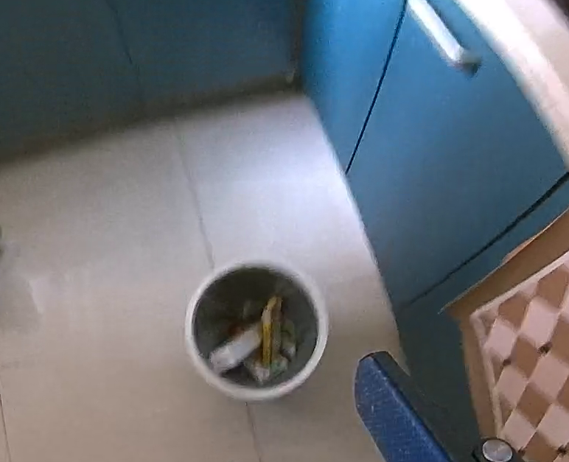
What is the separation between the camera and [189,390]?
93.0 centimetres

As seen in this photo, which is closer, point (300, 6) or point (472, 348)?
point (472, 348)

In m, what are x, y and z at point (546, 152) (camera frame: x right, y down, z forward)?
(0.273, -0.074, 0.397)

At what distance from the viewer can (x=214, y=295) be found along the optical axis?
816mm

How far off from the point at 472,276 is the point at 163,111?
0.89 m

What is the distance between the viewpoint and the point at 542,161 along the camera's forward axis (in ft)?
1.34

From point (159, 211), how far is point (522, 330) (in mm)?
876

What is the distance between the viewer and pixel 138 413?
0.90 m

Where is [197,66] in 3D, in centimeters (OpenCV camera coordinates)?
(-19.3, -39.2, 100.9)

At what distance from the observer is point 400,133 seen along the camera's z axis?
2.346 feet

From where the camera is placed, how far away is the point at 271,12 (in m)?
0.93

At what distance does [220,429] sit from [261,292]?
0.32m

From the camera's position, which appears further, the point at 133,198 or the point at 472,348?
the point at 133,198

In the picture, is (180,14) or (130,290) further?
(130,290)

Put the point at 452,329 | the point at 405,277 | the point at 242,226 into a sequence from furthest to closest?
the point at 242,226 > the point at 405,277 > the point at 452,329

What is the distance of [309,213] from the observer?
1115 mm

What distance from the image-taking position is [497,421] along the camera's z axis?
508 millimetres

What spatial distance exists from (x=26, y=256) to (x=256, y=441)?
2.381ft

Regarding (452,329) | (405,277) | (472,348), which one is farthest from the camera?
(405,277)

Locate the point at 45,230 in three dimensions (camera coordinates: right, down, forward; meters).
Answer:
(-0.610, 0.000, 1.040)

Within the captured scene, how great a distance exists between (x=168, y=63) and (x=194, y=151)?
266mm

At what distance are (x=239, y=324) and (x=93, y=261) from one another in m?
0.40

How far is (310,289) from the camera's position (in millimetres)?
773
